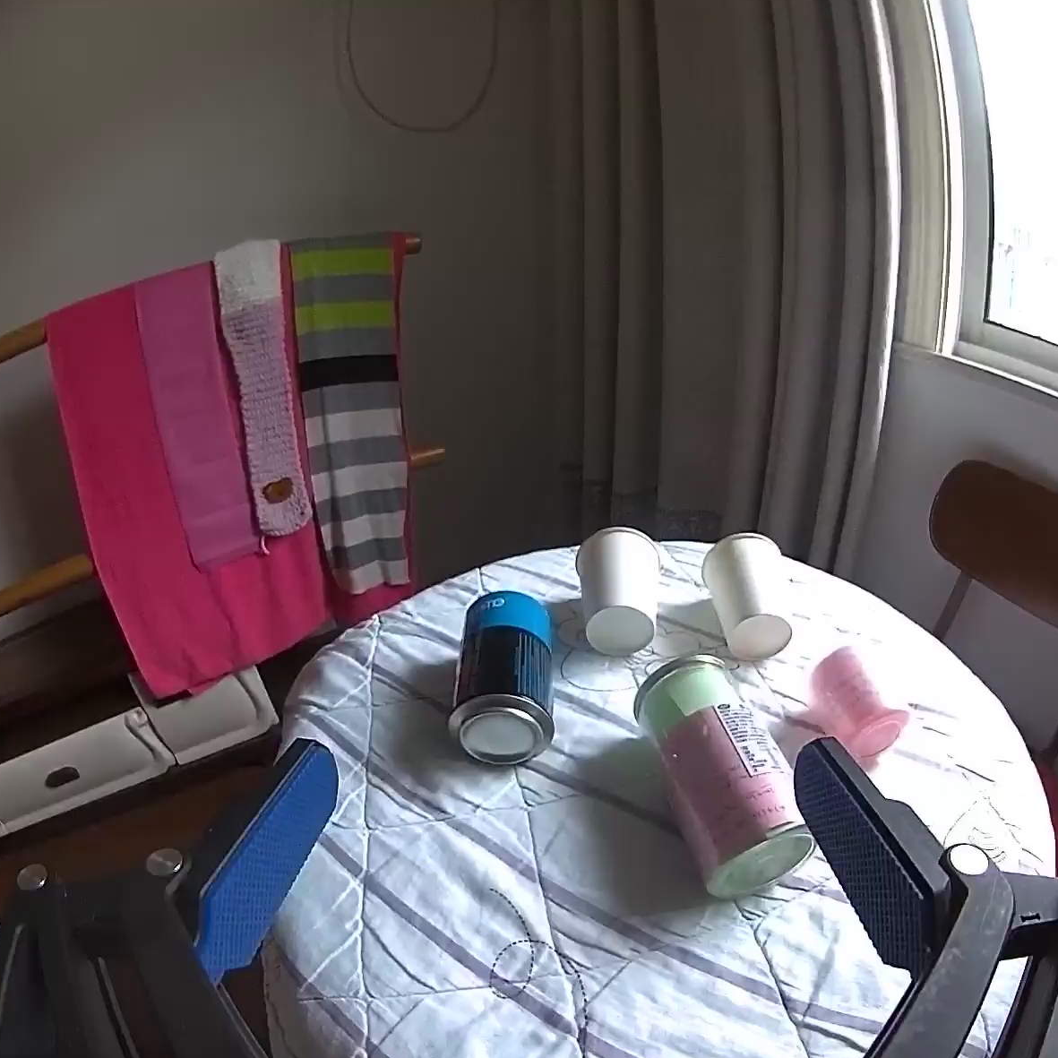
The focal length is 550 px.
- the blue can z-depth: 304 millimetres
- depth at the small pink cup: 304 millimetres
- required jaw opening for the blue can: 58 millimetres
